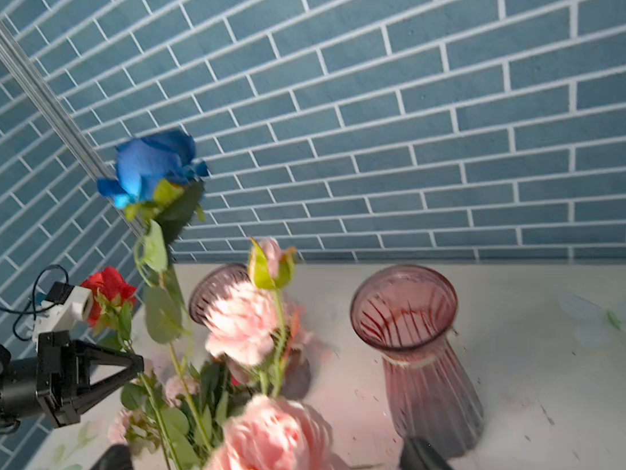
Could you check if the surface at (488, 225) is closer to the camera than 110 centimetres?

yes

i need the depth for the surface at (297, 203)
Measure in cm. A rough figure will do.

about 76 centimetres

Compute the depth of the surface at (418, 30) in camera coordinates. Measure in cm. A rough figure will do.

about 50 centimetres

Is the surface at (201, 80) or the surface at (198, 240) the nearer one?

the surface at (201, 80)

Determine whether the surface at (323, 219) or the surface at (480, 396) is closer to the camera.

the surface at (480, 396)

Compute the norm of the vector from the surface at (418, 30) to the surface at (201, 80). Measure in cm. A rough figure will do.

about 35 centimetres

